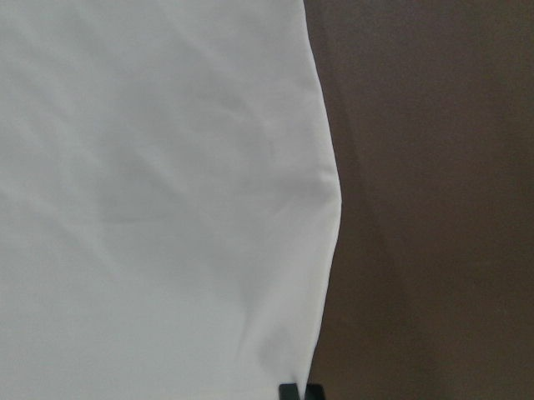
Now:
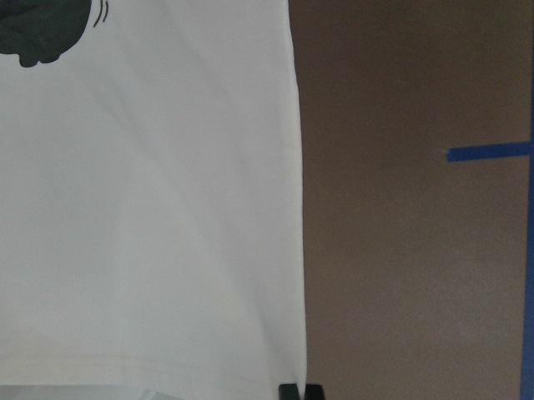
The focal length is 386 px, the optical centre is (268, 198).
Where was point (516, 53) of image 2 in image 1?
out of view
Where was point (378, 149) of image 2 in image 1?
out of view
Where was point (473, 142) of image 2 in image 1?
out of view
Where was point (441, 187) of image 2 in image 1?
out of view
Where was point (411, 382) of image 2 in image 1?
out of view
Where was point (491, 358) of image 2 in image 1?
out of view
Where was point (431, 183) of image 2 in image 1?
out of view
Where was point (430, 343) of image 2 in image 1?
out of view
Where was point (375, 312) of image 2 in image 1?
out of view
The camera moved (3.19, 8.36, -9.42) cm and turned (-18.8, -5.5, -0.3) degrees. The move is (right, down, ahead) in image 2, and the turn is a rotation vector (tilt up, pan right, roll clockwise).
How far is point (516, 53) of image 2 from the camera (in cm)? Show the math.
In image 1: out of view, so can't triangulate
Estimated depth ≈ 25.7 cm
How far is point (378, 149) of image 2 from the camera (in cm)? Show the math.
In image 1: out of view, so can't triangulate
Estimated depth ≈ 29.2 cm
